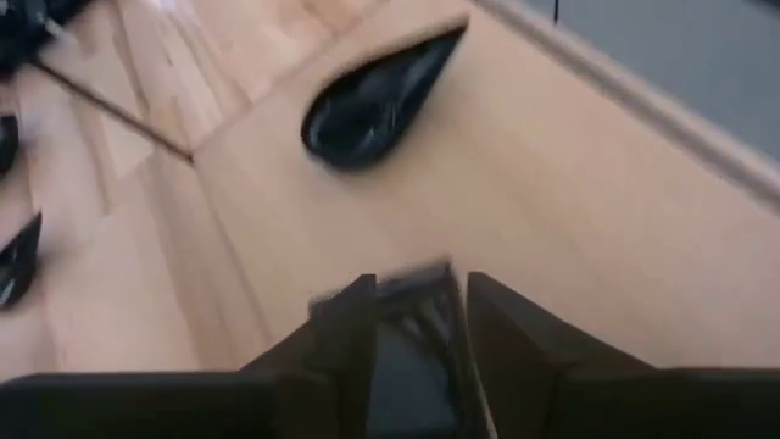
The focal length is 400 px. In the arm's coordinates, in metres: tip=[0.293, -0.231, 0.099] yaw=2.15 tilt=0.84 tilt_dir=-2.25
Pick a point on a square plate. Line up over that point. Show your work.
Square plate: at (412, 348)
Spot straight below the gripper: (457, 322)
Error right in the picture ≈ -0.018 m
Error up in the picture ≈ -0.009 m
Picture right, in the arm's axes = (cos(yaw), sin(yaw)) = (cos(2.15), sin(2.15)) = (-0.547, 0.837)
Picture up, in the arm's axes = (-sin(yaw), cos(yaw)) = (-0.837, -0.547)
Move = error right × picture right + error up × picture up = -0.018 × (-0.547, 0.837) + (-0.009) × (-0.837, -0.547) = (0.017, -0.010) m
New position = tip + move = (0.293, -0.231) + (0.017, -0.010) = (0.310, -0.241) m
Distance to move = √(0.017² + (-0.010)²) = 0.01972 m
Lined up before moving (within 0.02 m)? 0.01972 < 0.02, so yes
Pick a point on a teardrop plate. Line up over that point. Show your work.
Teardrop plate: at (379, 99)
Spot straight below the gripper: (457, 322)
Error right in the picture ≈ -0.031 m
Error up in the picture ≈ 0.112 m
Picture right, in the arm's axes = (cos(yaw), sin(yaw)) = (cos(2.15), sin(2.15)) = (-0.547, 0.837)
Picture up, in the arm's axes = (-sin(yaw), cos(yaw)) = (-0.837, -0.547)
Move = error right × picture right + error up × picture up = -0.031 × (-0.547, 0.837) + 0.112 × (-0.837, -0.547) = (-0.077, -0.087) m
New position = tip + move = (0.293, -0.231) + (-0.077, -0.087) = (0.216, -0.318) m
Distance to move = √((-0.077)² + (-0.087)²) = 0.116 m
Lined up before moving (within 0.02 m)? 0.116 ≥ 0.02, so no
